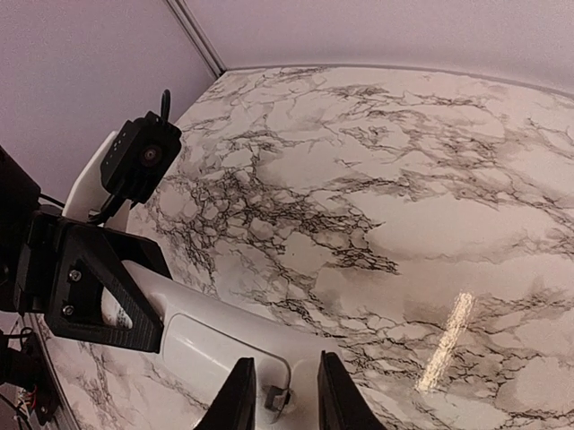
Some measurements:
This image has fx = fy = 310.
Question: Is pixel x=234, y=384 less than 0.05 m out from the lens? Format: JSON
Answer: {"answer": false}

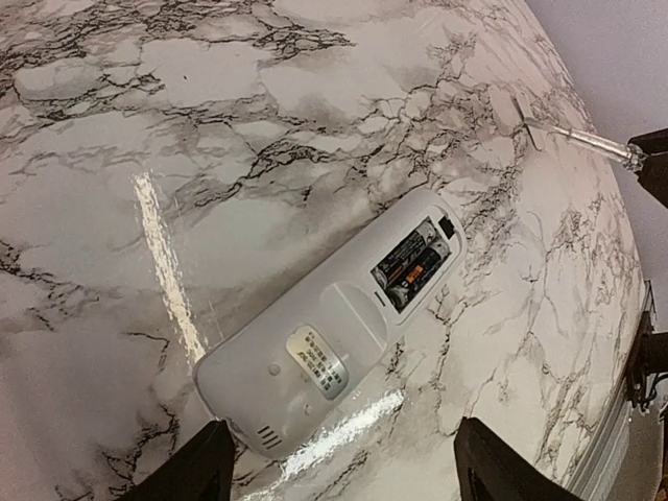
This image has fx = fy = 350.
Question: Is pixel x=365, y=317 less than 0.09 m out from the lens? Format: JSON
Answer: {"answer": false}

